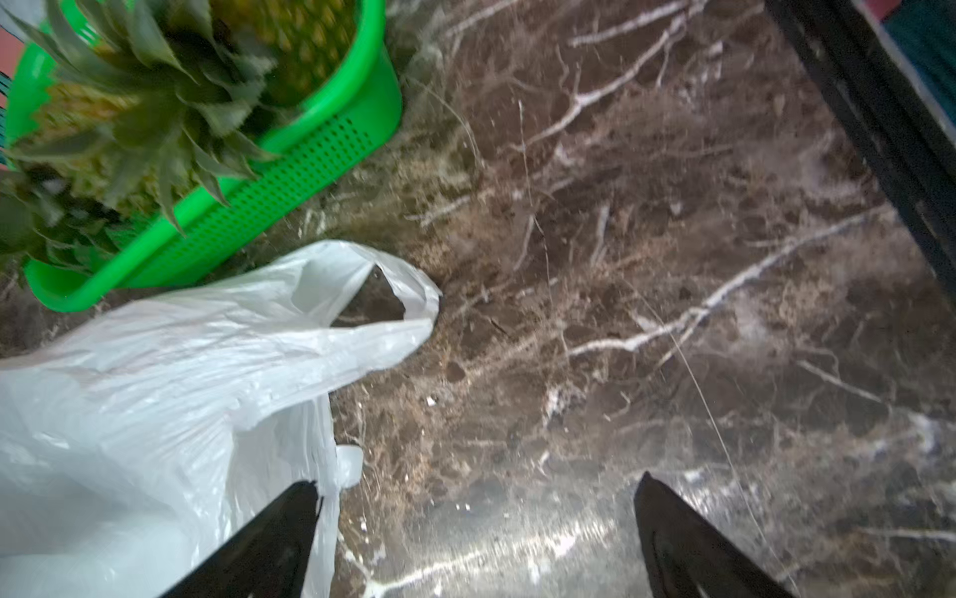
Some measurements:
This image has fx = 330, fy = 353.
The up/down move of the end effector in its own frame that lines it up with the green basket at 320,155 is 70mm up.
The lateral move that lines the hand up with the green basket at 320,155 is 123mm to the left.
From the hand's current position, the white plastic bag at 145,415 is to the left.
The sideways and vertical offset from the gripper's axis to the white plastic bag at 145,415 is 212mm to the left and 65mm down.
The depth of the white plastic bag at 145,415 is 214mm.
